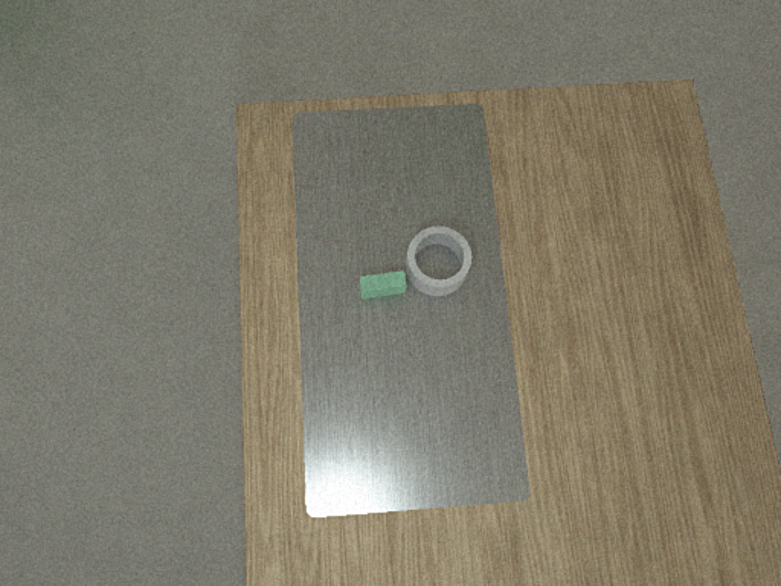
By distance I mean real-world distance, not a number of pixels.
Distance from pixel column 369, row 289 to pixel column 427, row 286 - 3.5 inches
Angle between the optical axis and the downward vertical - 17°
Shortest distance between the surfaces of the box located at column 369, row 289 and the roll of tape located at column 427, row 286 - 0.4 inches
